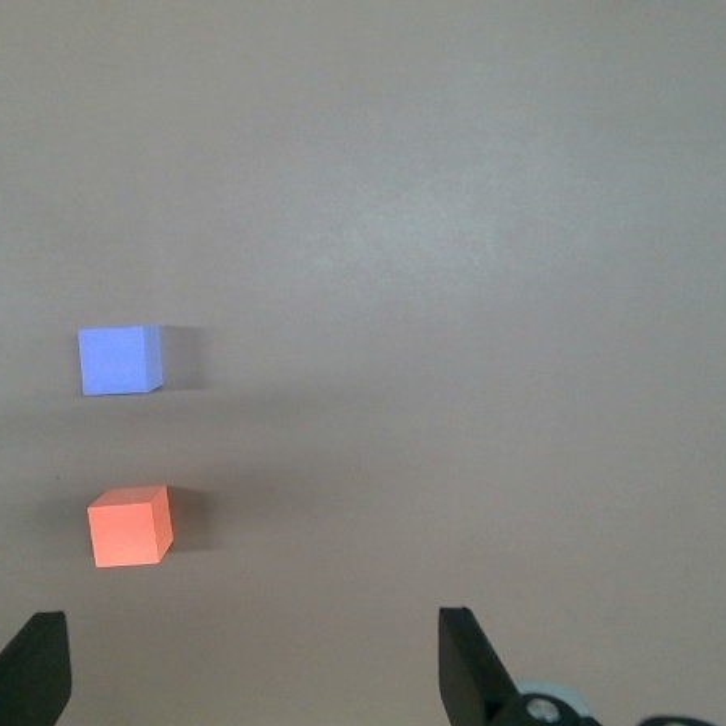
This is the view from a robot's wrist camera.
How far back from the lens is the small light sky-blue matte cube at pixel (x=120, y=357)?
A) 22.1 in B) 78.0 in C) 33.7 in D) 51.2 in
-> A
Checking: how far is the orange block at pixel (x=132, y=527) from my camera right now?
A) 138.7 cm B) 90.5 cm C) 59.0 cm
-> C
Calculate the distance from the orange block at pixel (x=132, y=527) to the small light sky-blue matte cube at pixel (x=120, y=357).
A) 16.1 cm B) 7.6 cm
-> A
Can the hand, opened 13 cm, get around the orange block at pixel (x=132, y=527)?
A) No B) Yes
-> B
